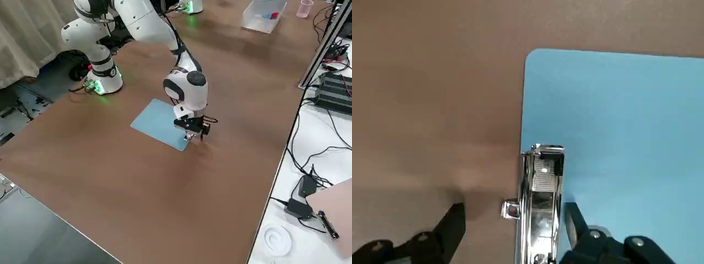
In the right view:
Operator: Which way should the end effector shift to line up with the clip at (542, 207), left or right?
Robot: I'd say right.
